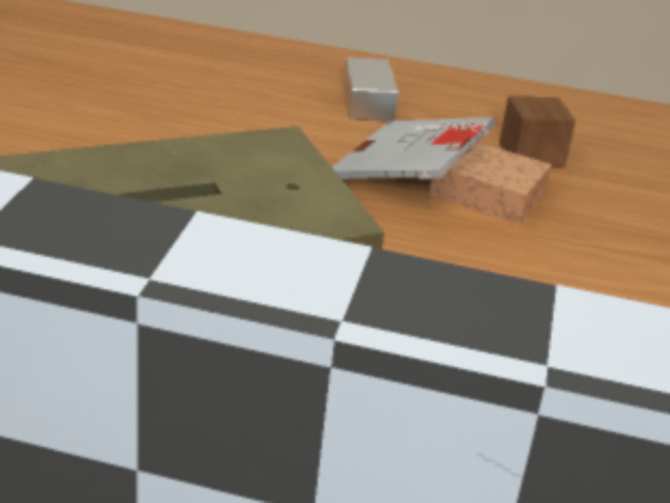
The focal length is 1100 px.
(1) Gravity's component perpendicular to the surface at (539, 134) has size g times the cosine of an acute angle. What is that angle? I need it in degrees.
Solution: Around 90 deg.
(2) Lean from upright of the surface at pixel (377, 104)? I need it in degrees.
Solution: Around 0 deg.
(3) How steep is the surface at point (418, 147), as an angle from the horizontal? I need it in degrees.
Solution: Around 19 deg.
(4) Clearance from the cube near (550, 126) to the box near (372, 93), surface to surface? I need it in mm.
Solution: Around 73 mm.
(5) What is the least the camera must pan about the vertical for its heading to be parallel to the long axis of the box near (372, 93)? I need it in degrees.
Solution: Around 8 deg.
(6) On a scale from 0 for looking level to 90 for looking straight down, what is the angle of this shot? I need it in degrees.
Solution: Around 32 deg.
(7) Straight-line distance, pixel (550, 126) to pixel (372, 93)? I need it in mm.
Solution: Around 123 mm.
